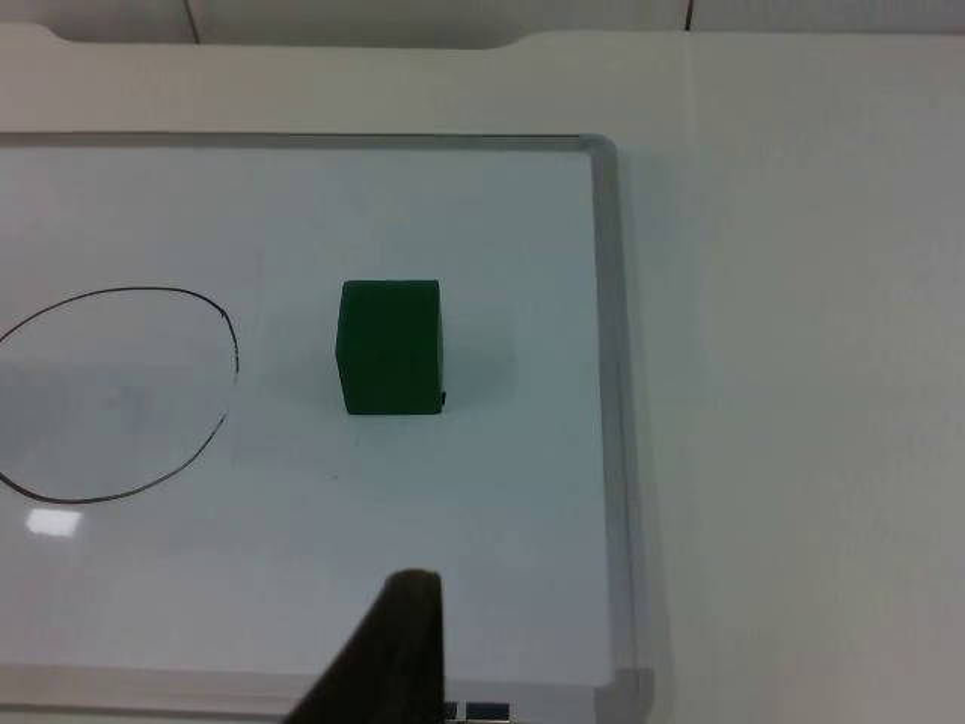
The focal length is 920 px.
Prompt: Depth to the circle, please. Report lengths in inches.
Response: 19.1

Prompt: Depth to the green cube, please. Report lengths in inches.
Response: 16.9

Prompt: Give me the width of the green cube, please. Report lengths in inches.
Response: 2.0

